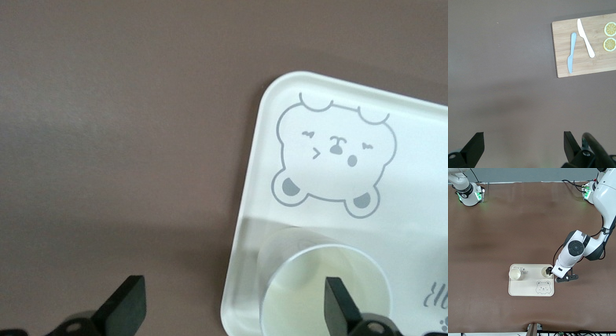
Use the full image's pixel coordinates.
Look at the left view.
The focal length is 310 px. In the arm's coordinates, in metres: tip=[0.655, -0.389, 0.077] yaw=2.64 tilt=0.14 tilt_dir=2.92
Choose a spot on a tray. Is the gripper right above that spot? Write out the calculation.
Tray: pixel (439, 183)
Where the gripper would land: (228, 253)
Error right in the image: about 0.184 m
Error up in the image: about 0.049 m
Image right, in the arm's axes = (cos(yaw), sin(yaw)) = (cos(2.64), sin(2.64)) = (-0.877, 0.481)
Image up, in the arm's axes = (-sin(yaw), cos(yaw)) = (-0.481, -0.877)
Move = error right * image right + error up * image up = 0.184 * (-0.877, 0.481) + 0.049 * (-0.481, -0.877) = (-0.185, 0.046) m
Target = tip + move = (0.655, -0.389) + (-0.185, 0.046) = (0.470, -0.343) m
Length of the move = sqrt((-0.185)^2 + 0.046^2) = 0.191 m
Lined up (within 0.02 m)? 0.191 >= 0.02, so no
